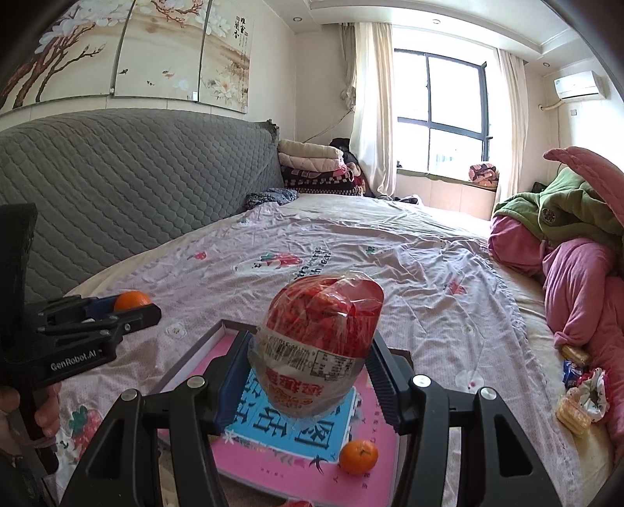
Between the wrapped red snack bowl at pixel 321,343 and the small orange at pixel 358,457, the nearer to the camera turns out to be the wrapped red snack bowl.
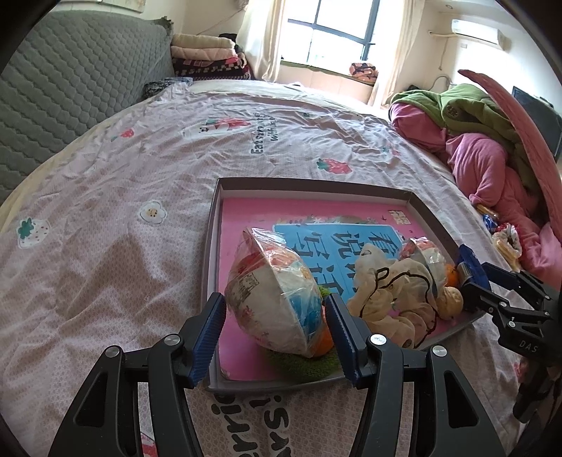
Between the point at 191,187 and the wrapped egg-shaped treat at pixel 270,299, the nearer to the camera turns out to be the wrapped egg-shaped treat at pixel 270,299.
